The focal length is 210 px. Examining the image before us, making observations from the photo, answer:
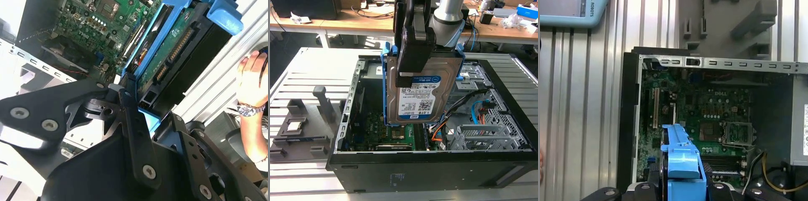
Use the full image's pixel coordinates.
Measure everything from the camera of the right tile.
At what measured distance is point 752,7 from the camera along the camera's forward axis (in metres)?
0.47

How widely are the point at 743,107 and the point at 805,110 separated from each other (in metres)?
0.14

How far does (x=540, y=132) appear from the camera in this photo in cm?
45.4

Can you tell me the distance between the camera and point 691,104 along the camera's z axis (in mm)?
454

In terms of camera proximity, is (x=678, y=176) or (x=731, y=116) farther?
(x=731, y=116)

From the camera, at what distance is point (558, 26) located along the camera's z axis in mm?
454

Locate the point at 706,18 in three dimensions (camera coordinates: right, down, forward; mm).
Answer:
(72, -184, 464)

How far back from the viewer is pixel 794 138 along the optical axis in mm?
323

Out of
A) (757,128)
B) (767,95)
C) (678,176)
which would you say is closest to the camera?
(678,176)

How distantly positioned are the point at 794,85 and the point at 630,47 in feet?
1.09

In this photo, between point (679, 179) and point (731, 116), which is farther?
point (731, 116)

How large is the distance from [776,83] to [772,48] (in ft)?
0.52

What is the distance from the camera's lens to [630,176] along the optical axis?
0.967ft

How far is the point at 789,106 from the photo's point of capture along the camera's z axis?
0.33 metres

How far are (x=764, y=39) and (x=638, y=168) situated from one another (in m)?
0.40

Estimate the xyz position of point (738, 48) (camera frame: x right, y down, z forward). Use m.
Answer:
(0.145, -0.116, 0.470)

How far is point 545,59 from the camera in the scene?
0.45 meters

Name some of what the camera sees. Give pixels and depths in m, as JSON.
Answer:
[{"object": "slatted table", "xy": [577, 122], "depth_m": 0.459}]
